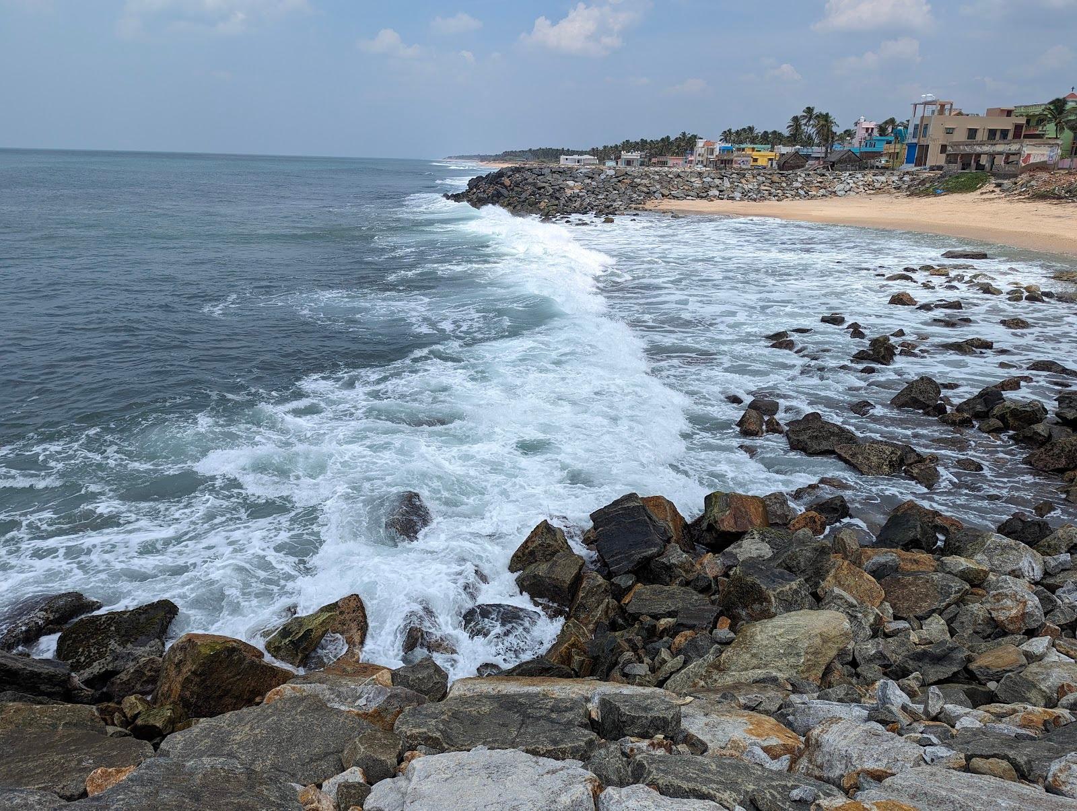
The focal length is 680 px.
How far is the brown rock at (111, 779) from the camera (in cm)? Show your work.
Edge pixels: (86, 791), (135, 765)
Real span ~ 40.2 cm
Apparent span = sqrt((135 - 86)**2 + (791 - 765)**2) = 55 px
Depth = focal length * real span / apparent span = 680 * 40.2 / 55 = 497.0 cm
